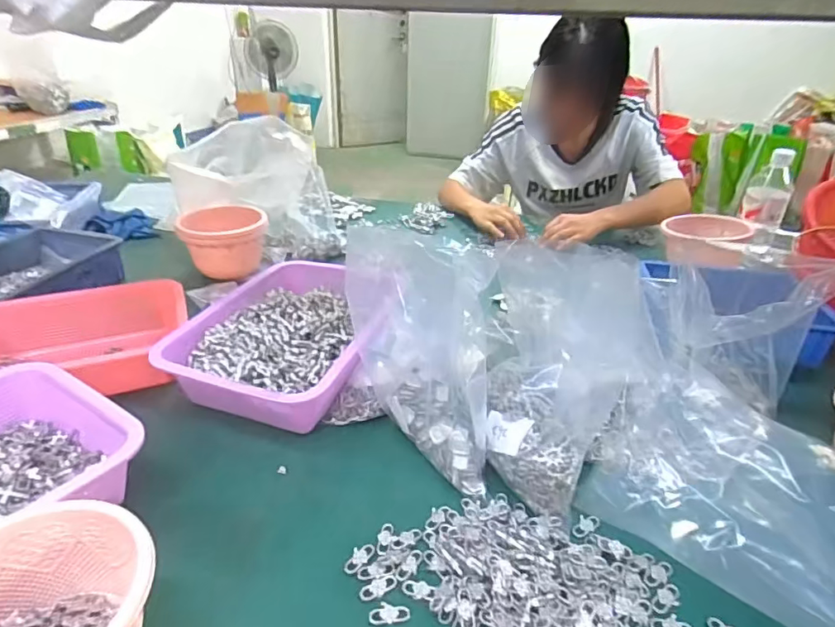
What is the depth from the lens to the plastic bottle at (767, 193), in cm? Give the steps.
Opposite edges: (784, 148), (759, 224)
Physical span across the view ≈ 14.5 cm
Apparent span = √((784 - 759)² + (224 - 148)²) = 80 px
Focal length ≈ 510 px
Distance from the camera = focal length · physical span / apparent span = 510 · 14.5 / 80 = 92.4 cm
